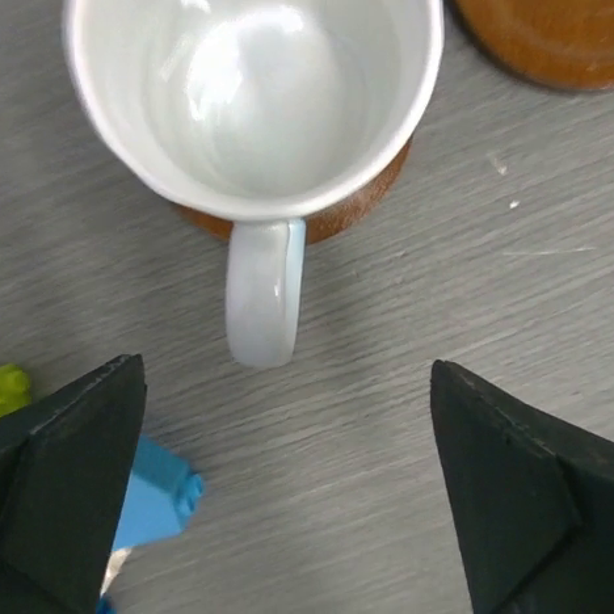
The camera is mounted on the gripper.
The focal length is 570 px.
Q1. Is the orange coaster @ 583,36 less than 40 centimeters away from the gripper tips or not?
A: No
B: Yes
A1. B: Yes

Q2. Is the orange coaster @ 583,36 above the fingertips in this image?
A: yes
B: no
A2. A: yes

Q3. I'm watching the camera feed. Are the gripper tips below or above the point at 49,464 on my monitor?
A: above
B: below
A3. A: above

